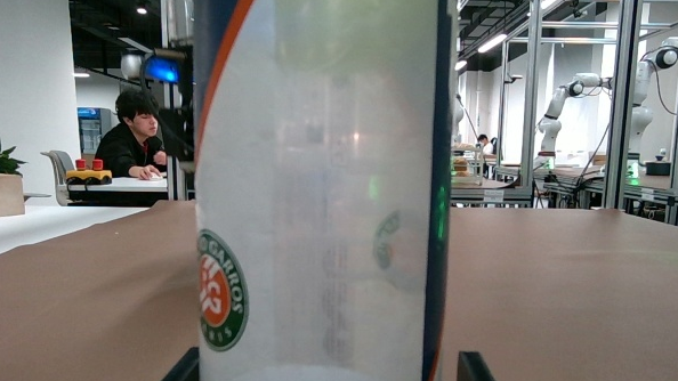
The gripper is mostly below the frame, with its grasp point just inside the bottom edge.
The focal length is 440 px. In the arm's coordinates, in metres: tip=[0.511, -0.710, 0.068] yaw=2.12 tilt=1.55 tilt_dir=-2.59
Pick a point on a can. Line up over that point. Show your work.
Can: pixel (325, 79)
Spot straight below the gripper: below the picture
Offset right in the picture ~ 0.002 m
Offset up in the picture ~ -0.060 m (measured parallel to the ground, though from here the point appears above the landing spot)
Picture right, in the arm's axes = (cos(yaw), sin(yaw)) = (cos(2.12), sin(2.12)) = (-0.522, 0.853)
Picture up, in the arm's axes = (-sin(yaw), cos(yaw)) = (-0.853, -0.522)
Move = offset right * picture right + offset up * picture up = 0.002 * (-0.522, 0.853) + (-0.060) * (-0.853, -0.522) = (0.050, 0.033) m
Target = tip + move = (0.511, -0.710) + (0.050, 0.033) = (0.561, -0.677) m
Length of the move = sqrt(0.050**2 + 0.033**2) = 0.060 m
Lined up before the move (within 0.02 m)? 0.060 >= 0.02, so no
